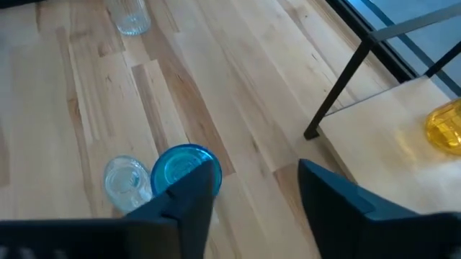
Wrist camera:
**Question:** From the tips of the fingers, how far forward along the approach axis is the yellow vase at (444, 118)? Tell me briefly.
**Answer:** 17.0 centimetres forward.

**Question:** Tell me whether the yellow vase at (444, 118) is left or right of the end effector. Tell me briefly.
**Answer:** Right, as far as I can tell.

